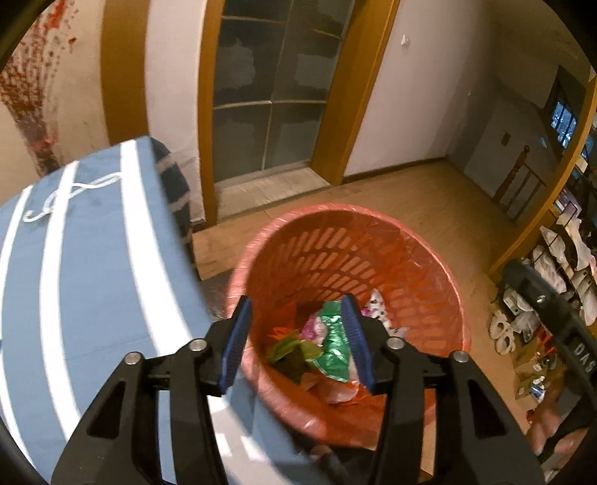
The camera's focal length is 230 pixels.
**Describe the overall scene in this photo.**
A black two-fingered gripper is held over a round, reddish-orange slotted basket with some crumpled wrappers inside. To the left is a surface covered with a blue and white striped cloth, and behind are a wood-framed door with dark panes and a wooden floor. Shoes are gathered along the right side.

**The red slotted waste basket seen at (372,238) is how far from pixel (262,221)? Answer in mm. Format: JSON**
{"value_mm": 1083}

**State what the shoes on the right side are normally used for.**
Wearing on the feet

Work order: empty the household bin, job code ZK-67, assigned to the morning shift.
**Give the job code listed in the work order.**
ZK-67

